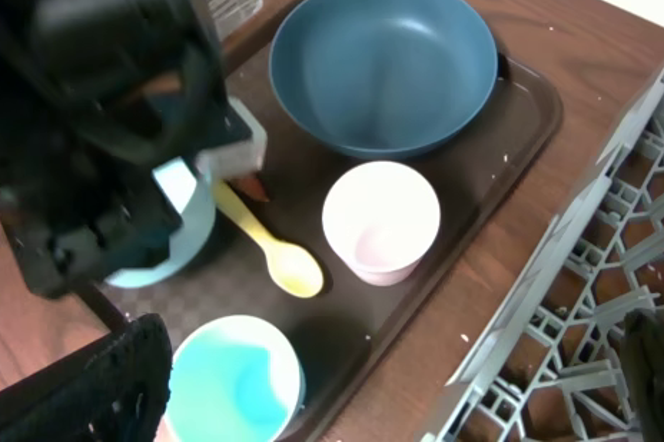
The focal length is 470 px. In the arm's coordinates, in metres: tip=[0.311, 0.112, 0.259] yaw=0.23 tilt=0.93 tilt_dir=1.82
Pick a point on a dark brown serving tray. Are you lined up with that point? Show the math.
Dark brown serving tray: at (341, 326)
Spot straight below the gripper: (394, 412)
Error right in the image ≈ -0.040 m
Error up in the image ≈ 0.059 m
Image right, in the arm's axes = (cos(yaw), sin(yaw)) = (cos(0.23), sin(0.23)) = (0.974, 0.228)
Image up, in the arm's axes = (-sin(yaw), cos(yaw)) = (-0.228, 0.974)
Move = error right · image right + error up · image up = -0.040 · (0.974, 0.228) + 0.059 · (-0.228, 0.974) = (-0.052, 0.048) m
Goal = tip + move = (0.311, 0.112) + (-0.052, 0.048) = (0.259, 0.160) m
Distance to move = √((-0.052)² + 0.048²) = 0.071 m
Lined up (within 0.02 m)? 0.071 ≥ 0.02, so no
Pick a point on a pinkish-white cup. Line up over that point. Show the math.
Pinkish-white cup: at (382, 212)
Spot straight below the gripper: (394, 412)
Error right in the image ≈ -0.009 m
Error up in the image ≈ 0.134 m
Image right, in the arm's axes = (cos(yaw), sin(yaw)) = (cos(0.23), sin(0.23)) = (0.974, 0.228)
Image up, in the arm's axes = (-sin(yaw), cos(yaw)) = (-0.228, 0.974)
Move = error right · image right + error up · image up = -0.009 · (0.974, 0.228) + 0.134 · (-0.228, 0.974) = (-0.039, 0.128) m
Goal = tip + move = (0.311, 0.112) + (-0.039, 0.128) = (0.272, 0.240) m
Distance to move = √((-0.039)² + 0.128²) = 0.134 m
Already lined up (within 0.02 m)? 0.134 ≥ 0.02, so no
